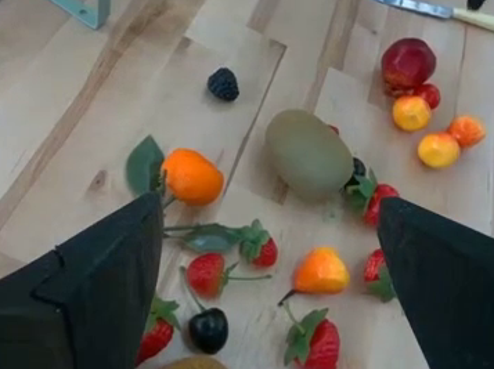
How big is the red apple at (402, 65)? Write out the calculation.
Real size ≈ 4.6 cm
Endpoints: (382, 68), (434, 61)
Apparent size = √((434 − 382)² + (68 − 61)²) = 52 px
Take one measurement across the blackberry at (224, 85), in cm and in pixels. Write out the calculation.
Real size ≈ 2.7 cm
Endpoints: (213, 74), (237, 98)
Apparent size = √((237 − 213)² + (98 − 74)²) = 34 px
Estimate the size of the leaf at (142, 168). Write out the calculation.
Real size ≈ 3.4 cm
Endpoints: (127, 184), (161, 150)
Apparent size = √((161 − 127)² + (184 − 150)²) = 48 px
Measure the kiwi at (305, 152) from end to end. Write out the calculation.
Real size ≈ 7.1 cm
Endpoints: (272, 120), (341, 188)
Apparent size = √((341 − 272)² + (188 − 120)²) = 97 px
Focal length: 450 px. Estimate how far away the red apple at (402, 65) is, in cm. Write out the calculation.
Distance from the camera = focal length × real size / apparent size = 450 × 4.6 / 52 = 39.8 cm
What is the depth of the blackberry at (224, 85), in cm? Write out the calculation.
Distance from the camera = focal length × real size / apparent size = 450 × 2.7 / 34 = 35.7 cm
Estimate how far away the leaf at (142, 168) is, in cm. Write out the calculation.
Distance from the camera = focal length × real size / apparent size = 450 × 3.4 / 48 = 31.9 cm
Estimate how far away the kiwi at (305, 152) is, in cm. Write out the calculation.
Distance from the camera = focal length × real size / apparent size = 450 × 7.1 / 97 = 32.9 cm
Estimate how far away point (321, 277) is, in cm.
29.0
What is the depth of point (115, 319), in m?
0.076
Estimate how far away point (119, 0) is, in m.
0.392
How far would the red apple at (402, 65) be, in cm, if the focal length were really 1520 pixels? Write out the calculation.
Distance from the camera = focal length × real size / apparent size = 1520 × 4.6 / 52 = 134.5 cm
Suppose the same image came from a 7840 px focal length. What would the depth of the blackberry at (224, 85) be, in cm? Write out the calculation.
Distance from the camera = focal length × real size / apparent size = 7840 × 2.7 / 34 = 622.6 cm
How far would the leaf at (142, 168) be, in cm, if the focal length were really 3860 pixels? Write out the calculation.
Distance from the camera = focal length × real size / apparent size = 3860 × 3.4 / 48 = 273.4 cm
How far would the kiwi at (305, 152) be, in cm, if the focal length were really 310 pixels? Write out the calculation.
Distance from the camera = focal length × real size / apparent size = 310 × 7.1 / 97 = 22.7 cm
